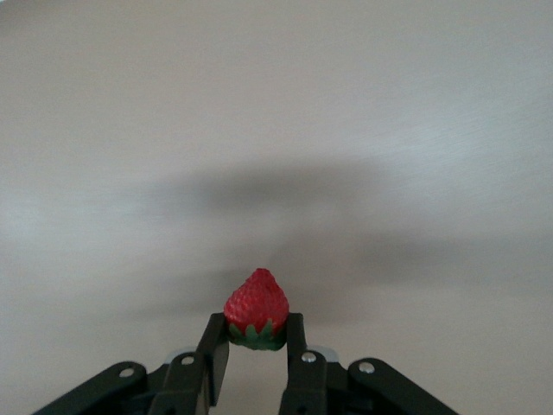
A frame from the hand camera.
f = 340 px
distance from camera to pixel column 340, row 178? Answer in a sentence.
In camera coordinates, pixel column 340, row 178 has a depth of 0.224 metres.
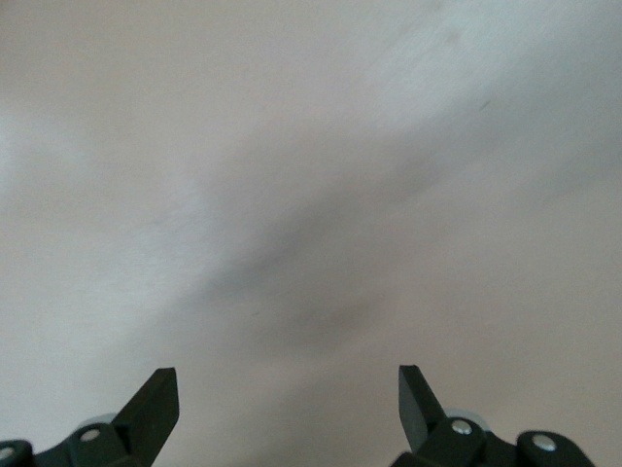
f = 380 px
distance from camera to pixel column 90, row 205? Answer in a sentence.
In camera coordinates, pixel column 90, row 205 has a depth of 0.299 metres.
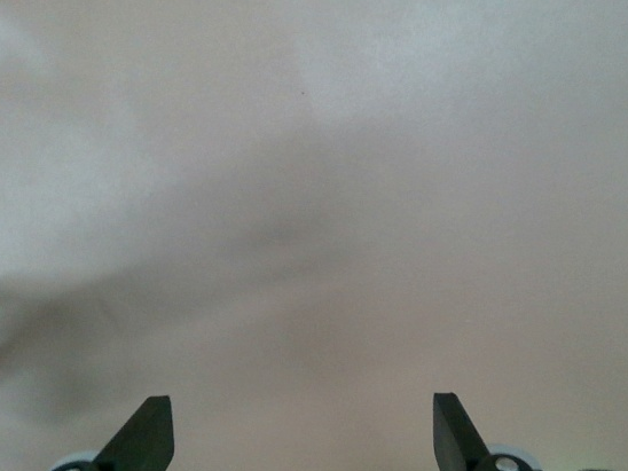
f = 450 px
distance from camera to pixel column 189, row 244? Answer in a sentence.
In camera coordinates, pixel column 189, row 244 has a depth of 0.581 metres.
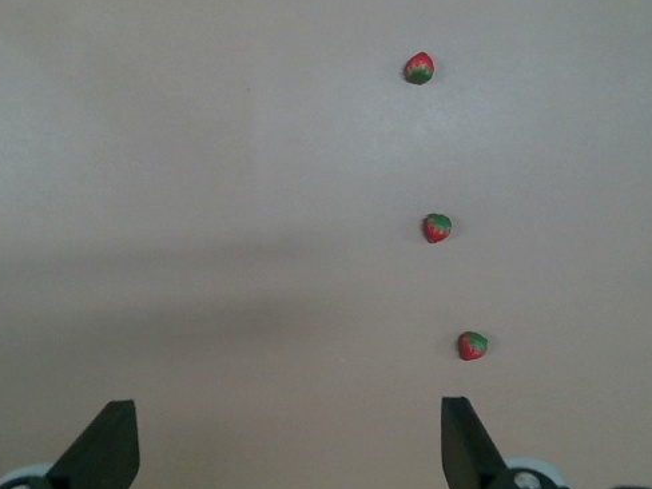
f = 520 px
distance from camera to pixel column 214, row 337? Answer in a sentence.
In camera coordinates, pixel column 214, row 337 has a depth of 0.666 metres.
